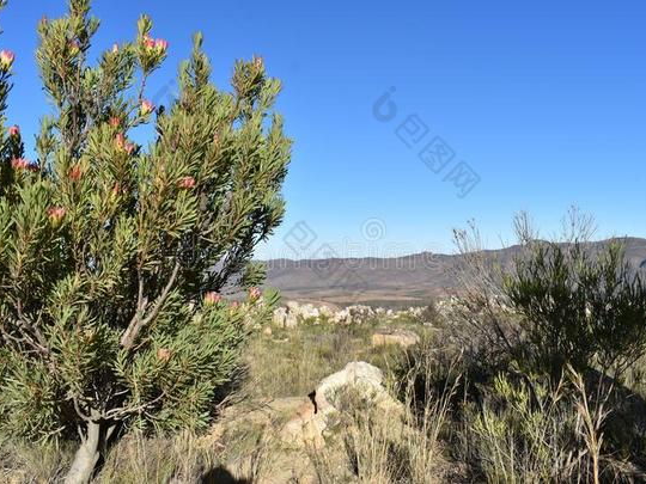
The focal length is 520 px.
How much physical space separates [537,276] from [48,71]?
4824 mm

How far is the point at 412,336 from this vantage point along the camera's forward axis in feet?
44.0

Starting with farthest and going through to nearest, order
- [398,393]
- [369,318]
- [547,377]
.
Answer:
[369,318]
[398,393]
[547,377]

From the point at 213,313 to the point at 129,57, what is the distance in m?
2.14

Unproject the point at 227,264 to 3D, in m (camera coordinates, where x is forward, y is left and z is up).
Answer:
(4.58, 0.85, -0.20)

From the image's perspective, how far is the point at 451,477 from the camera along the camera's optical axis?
15.0 feet

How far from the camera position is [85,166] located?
9.94ft

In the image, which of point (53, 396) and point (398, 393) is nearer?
point (53, 396)

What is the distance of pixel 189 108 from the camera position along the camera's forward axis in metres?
3.89

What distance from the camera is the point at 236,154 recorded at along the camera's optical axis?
12.3ft

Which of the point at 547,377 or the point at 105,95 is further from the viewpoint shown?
the point at 547,377

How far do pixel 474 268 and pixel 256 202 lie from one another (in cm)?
367

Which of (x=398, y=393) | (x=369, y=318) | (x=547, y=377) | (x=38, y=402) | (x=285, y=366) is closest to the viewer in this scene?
(x=38, y=402)

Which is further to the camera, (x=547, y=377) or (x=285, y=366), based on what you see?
(x=285, y=366)

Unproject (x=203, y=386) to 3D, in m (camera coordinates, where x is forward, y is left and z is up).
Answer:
(3.70, 0.85, -1.04)

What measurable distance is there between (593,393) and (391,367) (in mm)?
3534

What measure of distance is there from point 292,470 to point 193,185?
294 cm

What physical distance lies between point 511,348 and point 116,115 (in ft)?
15.9

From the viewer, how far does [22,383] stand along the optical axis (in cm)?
323

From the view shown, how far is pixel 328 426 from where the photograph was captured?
5.62 meters

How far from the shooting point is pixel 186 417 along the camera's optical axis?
378cm

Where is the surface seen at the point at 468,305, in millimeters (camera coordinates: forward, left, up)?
(6690, -1864, -814)

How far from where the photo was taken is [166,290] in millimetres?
3746
